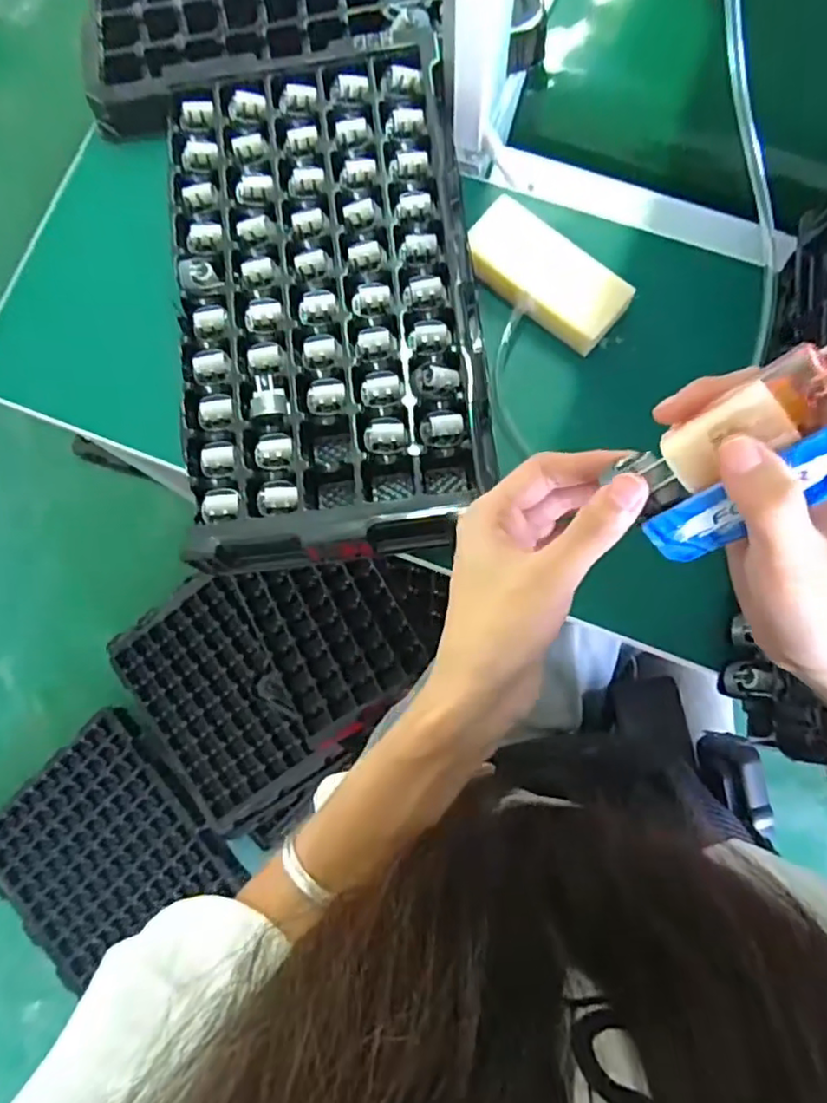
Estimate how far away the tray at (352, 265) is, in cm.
43.6
